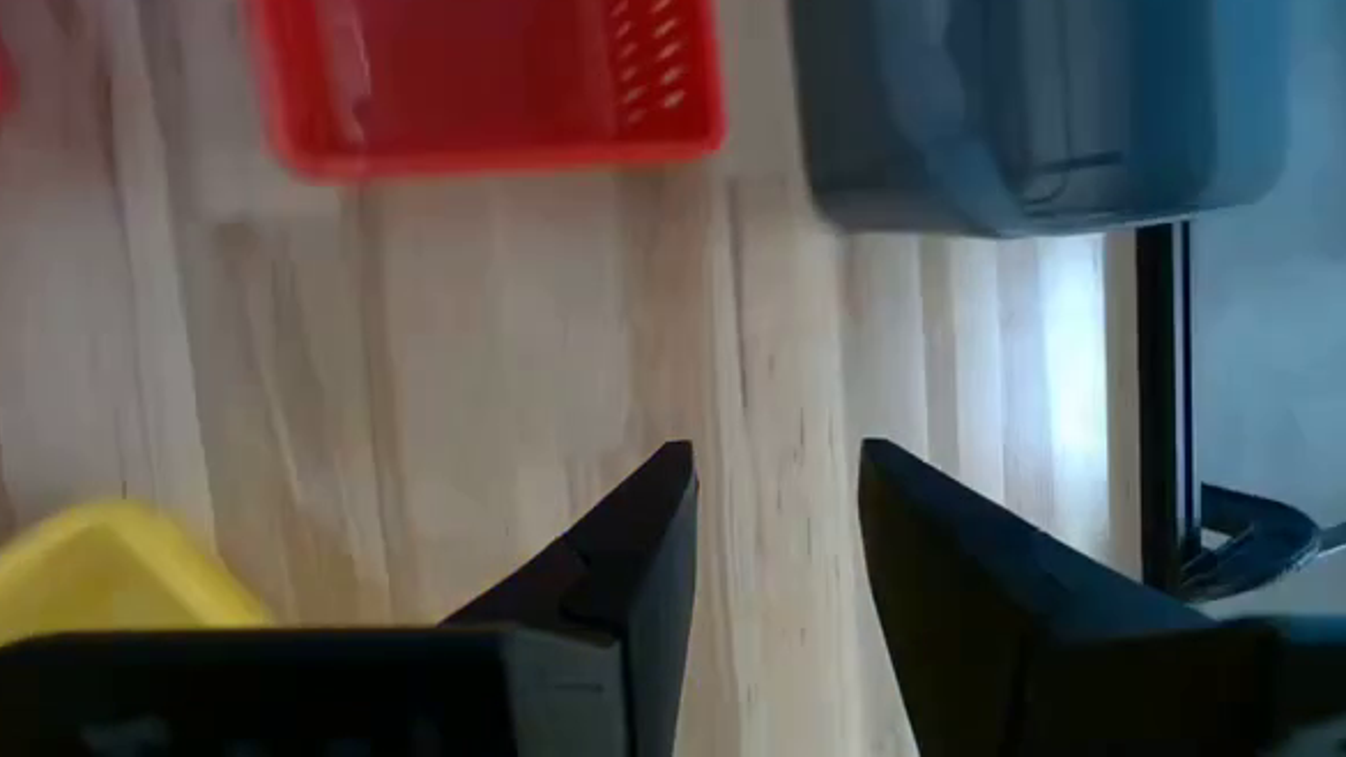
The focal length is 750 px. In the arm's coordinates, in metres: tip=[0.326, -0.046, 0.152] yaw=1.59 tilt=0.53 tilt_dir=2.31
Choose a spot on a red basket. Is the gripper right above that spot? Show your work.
Red basket: pixel (479, 47)
Where the gripper would land: (552, 388)
Offset right in the image ~ -0.026 m
Offset up in the image ~ 0.113 m
Image right, in the arm's axes = (cos(yaw), sin(yaw)) = (cos(1.59), sin(1.59)) = (-0.019, 1.000)
Image up, in the arm's axes = (-sin(yaw), cos(yaw)) = (-1.000, -0.019)
Move = offset right * image right + offset up * image up = -0.026 * (-0.019, 1.000) + 0.113 * (-1.000, -0.019) = (-0.113, -0.028) m
Goal = tip + move = (0.326, -0.046) + (-0.113, -0.028) = (0.213, -0.074) m
Distance to move = sqrt((-0.113)**2 + (-0.028)**2) = 0.116 m
Lined up (within 0.02 m)? 0.116 >= 0.02, so no
